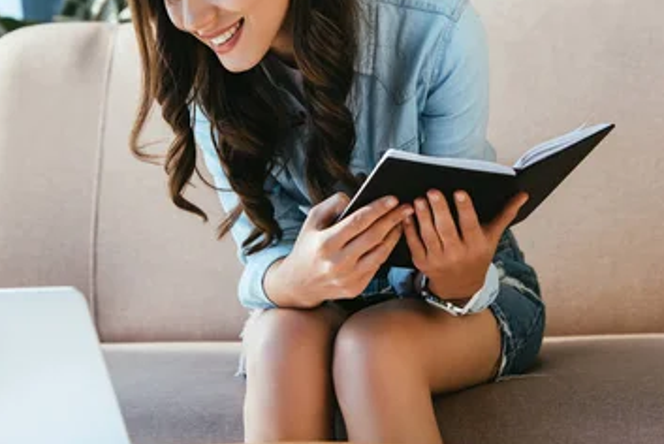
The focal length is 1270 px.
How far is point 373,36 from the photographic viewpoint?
158cm

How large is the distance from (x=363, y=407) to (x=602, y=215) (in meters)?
0.78

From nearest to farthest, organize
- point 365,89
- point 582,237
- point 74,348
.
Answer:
point 74,348 → point 365,89 → point 582,237

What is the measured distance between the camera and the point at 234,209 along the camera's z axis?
163 cm

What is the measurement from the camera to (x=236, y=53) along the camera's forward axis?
58.3 inches

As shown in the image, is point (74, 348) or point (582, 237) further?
point (582, 237)

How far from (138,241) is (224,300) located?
0.61 ft

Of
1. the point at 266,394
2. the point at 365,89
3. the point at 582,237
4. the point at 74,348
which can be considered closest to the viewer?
the point at 74,348

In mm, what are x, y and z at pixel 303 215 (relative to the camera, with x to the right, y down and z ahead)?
(-37, -9, 1662)

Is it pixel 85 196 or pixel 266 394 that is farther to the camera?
pixel 85 196

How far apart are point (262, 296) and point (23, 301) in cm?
65

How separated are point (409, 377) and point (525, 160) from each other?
0.25 metres

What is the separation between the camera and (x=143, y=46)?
1570 millimetres

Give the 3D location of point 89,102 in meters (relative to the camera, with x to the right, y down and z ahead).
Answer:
(-0.42, -0.21, 2.22)

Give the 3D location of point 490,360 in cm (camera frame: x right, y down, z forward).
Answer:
(19, 16, 150)

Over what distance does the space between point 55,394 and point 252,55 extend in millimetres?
668

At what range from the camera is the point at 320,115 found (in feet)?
5.14

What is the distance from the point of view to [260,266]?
5.05 feet

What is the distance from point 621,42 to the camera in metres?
1.98

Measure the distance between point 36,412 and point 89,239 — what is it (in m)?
1.26

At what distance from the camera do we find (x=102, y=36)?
89.8 inches

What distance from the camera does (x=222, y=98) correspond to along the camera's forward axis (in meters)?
1.61
